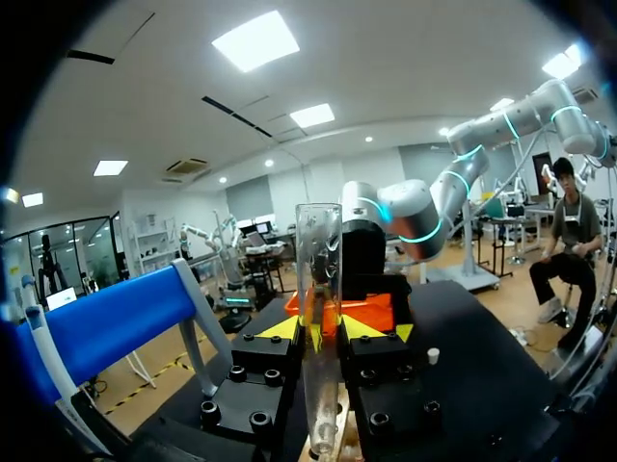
**Who is nearer to the camera, the point at (179, 224) or the point at (333, 89)?
A: the point at (333, 89)
B: the point at (179, 224)**
A

**If you measured straight from the point at (373, 139) to the point at (443, 105) with a ruler, what would you get?
A: 1.84 metres
B: 1.02 metres**
A

**Next: the point at (373, 139) or the point at (255, 280), which is closer to the camera?
A: the point at (255, 280)
B: the point at (373, 139)**
A

**What distance is there between the point at (386, 75) and the point at (255, 280)?
A: 3.23 metres
B: 5.21 metres**
A

**Determine whether the point at (386, 75) or the point at (443, 105) is closer to the camera.
A: the point at (386, 75)
B: the point at (443, 105)**
A

